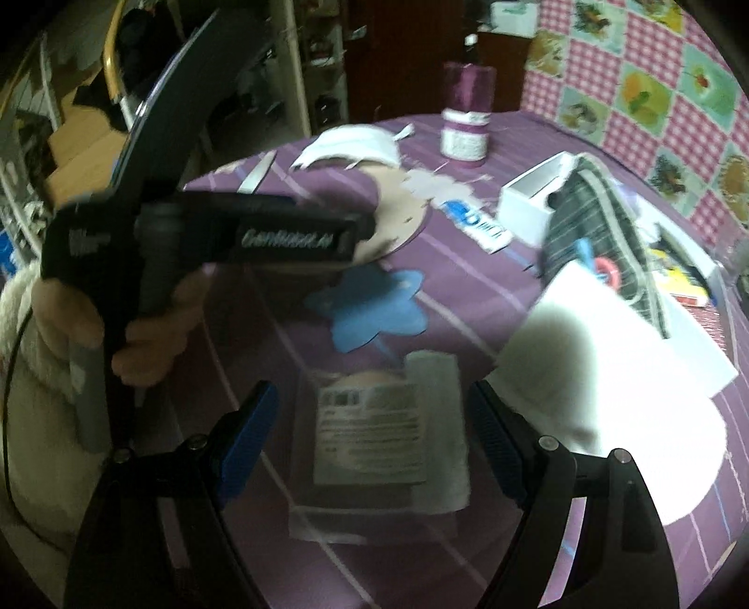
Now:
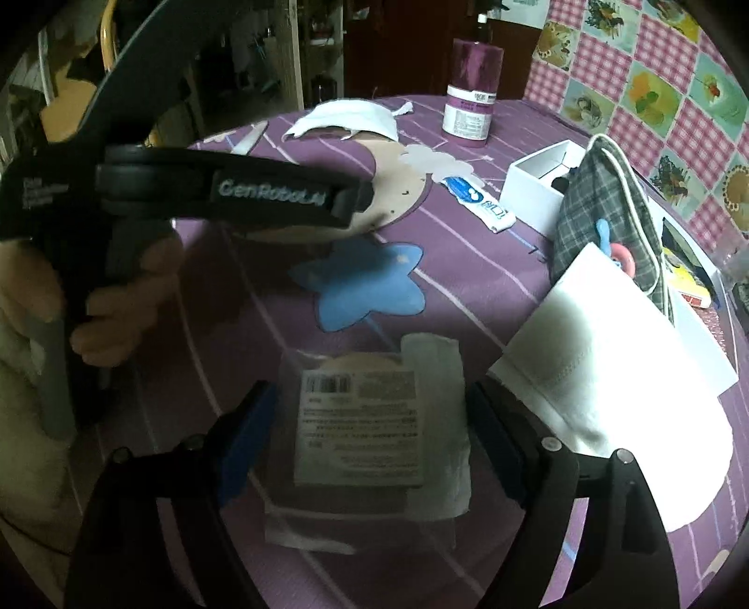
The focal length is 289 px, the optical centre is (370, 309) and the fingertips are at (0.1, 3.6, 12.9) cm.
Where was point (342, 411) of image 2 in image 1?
[354, 421]
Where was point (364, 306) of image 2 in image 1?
[372, 328]
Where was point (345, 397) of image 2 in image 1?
[356, 408]
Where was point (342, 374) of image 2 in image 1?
[353, 389]
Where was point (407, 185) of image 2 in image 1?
[409, 212]
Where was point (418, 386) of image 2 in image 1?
[419, 397]
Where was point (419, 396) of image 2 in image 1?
[420, 405]
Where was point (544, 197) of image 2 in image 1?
[535, 216]
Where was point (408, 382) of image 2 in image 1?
[410, 394]
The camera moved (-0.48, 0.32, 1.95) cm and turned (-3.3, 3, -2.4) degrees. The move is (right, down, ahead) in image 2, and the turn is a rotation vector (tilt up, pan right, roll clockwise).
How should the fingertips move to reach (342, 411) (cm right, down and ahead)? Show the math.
Match in image 1: (354, 421)
Lens distortion: too large to triangulate
Depth ≈ 11.0 cm
Right of the camera ≈ -1.1 cm
Down from the camera ≈ 4.1 cm
From the fingertips = (right, down, depth) − fingertips = (-1.1, 4.1, 11.0) − (0.1, 3.6, 12.9) = (-1.2, 0.5, -1.9) cm
Between the fingers? yes
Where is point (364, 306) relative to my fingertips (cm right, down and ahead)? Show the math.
Match in image 1: (372, 328)
Lens distortion: small
Corrected for the turn = (372, 328) rotated by (3.3, -3, 2.4) degrees = (356, 311)
Disparity in x = 356 − 364 = -8 px, too small to triangulate
Depth ≈ 14.9 cm
Right of the camera = (x − centre x) × depth / focal length = (364 − 370) × 14.9 / 289 = -0.3 cm
Down from the camera = (y − centre y) × depth / focal length = (306 − 309) × 14.9 / 289 = -0.2 cm
From the fingertips = (right, down, depth) − fingertips = (-0.3, -0.2, 14.9) − (0.1, 3.6, 12.9) = (-0.4, -3.8, 2.0) cm
Between the fingers? no
